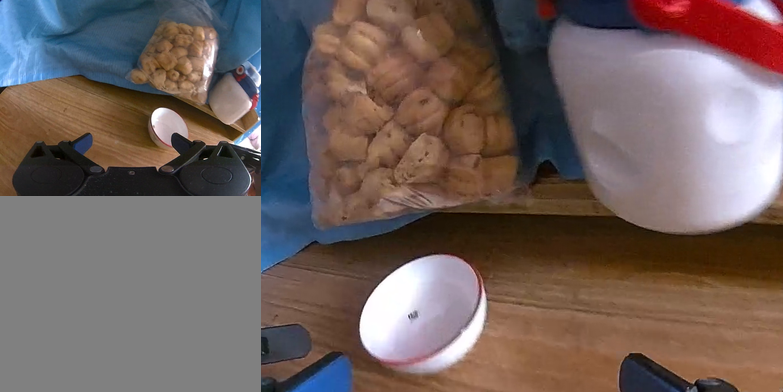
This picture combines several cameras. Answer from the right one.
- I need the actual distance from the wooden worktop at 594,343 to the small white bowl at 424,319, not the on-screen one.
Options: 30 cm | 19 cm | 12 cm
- 12 cm
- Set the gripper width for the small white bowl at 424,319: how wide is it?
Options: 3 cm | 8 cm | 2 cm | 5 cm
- 8 cm
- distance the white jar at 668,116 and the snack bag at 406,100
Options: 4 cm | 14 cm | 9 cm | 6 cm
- 14 cm
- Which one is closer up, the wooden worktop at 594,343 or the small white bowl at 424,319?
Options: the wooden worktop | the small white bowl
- the wooden worktop
